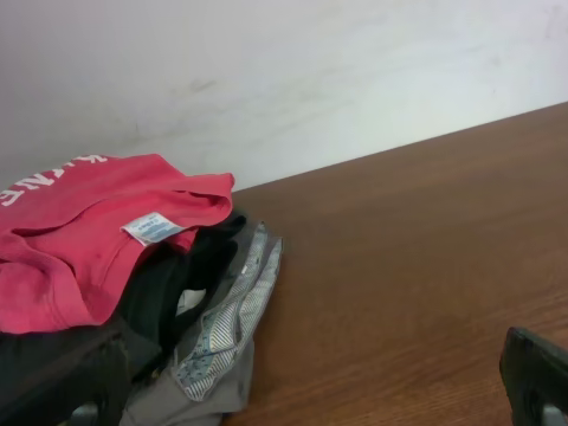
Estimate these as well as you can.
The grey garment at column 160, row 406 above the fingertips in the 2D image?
no
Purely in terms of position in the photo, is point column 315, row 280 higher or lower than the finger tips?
higher
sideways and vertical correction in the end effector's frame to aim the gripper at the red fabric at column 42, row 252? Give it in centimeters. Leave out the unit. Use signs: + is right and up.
[-19.2, -6.9]
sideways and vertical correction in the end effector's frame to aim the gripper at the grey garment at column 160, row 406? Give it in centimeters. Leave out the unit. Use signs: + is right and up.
[-9.7, -13.8]
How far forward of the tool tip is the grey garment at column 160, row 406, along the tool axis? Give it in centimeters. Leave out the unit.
8.8
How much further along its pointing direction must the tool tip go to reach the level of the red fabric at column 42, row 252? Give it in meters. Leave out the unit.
0.155
